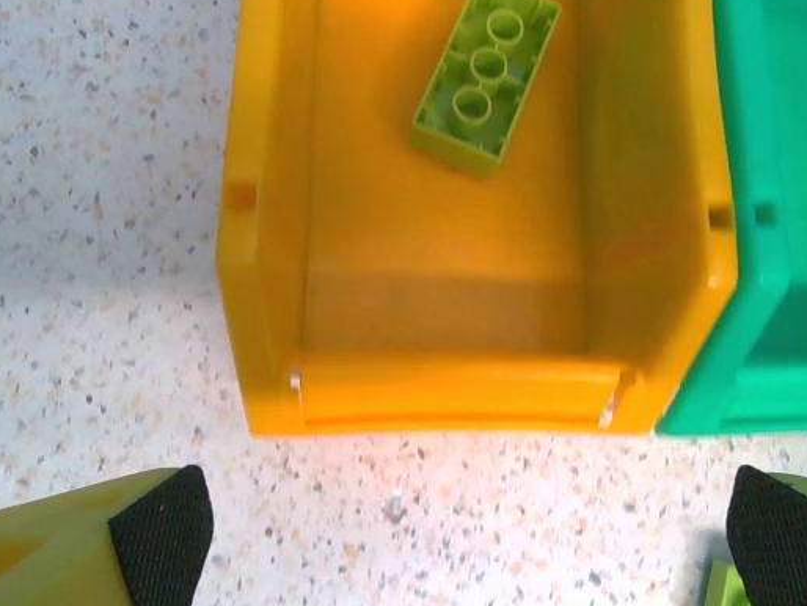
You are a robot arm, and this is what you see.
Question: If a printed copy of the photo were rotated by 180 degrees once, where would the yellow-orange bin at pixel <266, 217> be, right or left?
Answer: Right

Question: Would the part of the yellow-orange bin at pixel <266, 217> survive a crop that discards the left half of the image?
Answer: No

